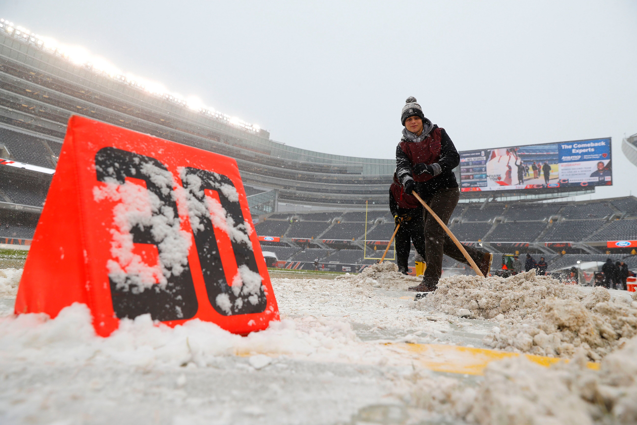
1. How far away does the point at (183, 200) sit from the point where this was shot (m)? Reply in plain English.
The z-distance from the camera to the point at (183, 200) is 1.61 m.
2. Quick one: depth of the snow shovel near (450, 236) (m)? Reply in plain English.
Measured from the camera, the snow shovel near (450, 236) is 3.33 m away.
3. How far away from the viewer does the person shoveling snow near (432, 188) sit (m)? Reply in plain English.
Looking through the camera, the person shoveling snow near (432, 188) is about 3.38 m away.
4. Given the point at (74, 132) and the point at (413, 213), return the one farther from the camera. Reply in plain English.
Of the point at (74, 132) and the point at (413, 213), the one sitting further away is the point at (413, 213).
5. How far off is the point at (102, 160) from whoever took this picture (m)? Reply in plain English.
The camera sees the point at (102, 160) at a depth of 1.49 m.
